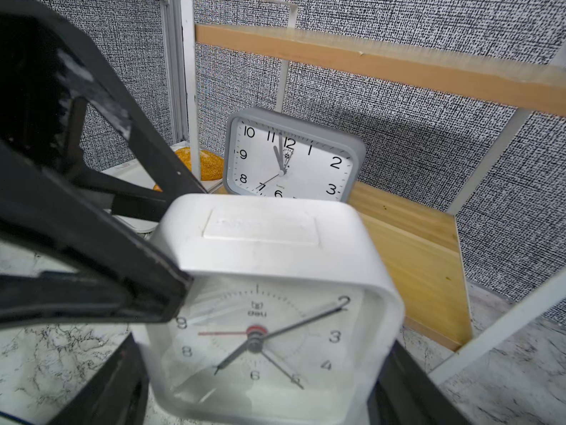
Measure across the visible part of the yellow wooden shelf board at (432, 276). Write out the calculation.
True size: about 19.7 cm
Opposite edges: (393, 194), (464, 344)
Apparent size = sqrt((464 - 393)^2 + (344 - 194)^2) = 166 px
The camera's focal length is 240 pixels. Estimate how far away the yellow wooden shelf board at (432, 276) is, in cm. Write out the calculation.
Distance from the camera = focal length * true size / apparent size = 240 * 19.7 / 166 = 28.5 cm
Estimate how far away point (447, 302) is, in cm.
22.5
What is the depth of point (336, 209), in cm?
8.7
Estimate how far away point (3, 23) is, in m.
0.061
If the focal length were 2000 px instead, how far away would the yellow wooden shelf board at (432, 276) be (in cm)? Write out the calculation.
Distance from the camera = focal length * true size / apparent size = 2000 * 19.7 / 166 = 237.3 cm
